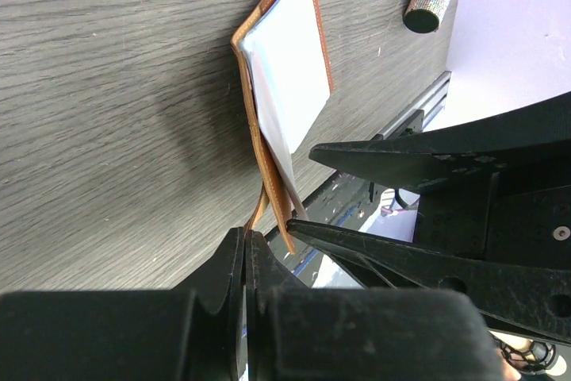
Input: In the photo, does the glittery silver tube appear to the left of the hand? Answer in JSON.
Output: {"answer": false}
Input: how far forward along the approach axis is the glittery silver tube relative to the finger tips
(Unit: inches) Answer in JSON.
Output: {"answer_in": 11.9}
